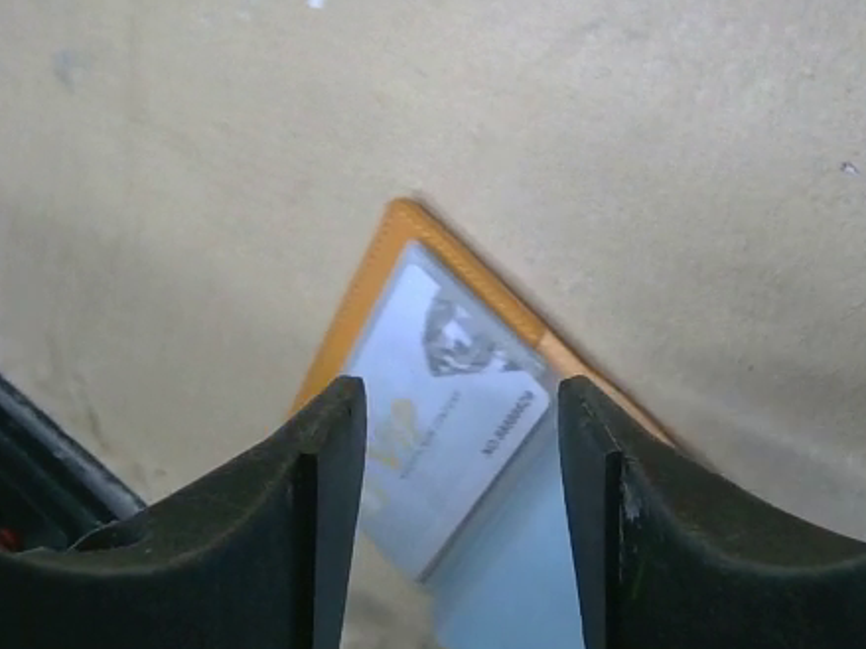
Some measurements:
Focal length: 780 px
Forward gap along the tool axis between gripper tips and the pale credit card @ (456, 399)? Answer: I'd say 1.2 in.
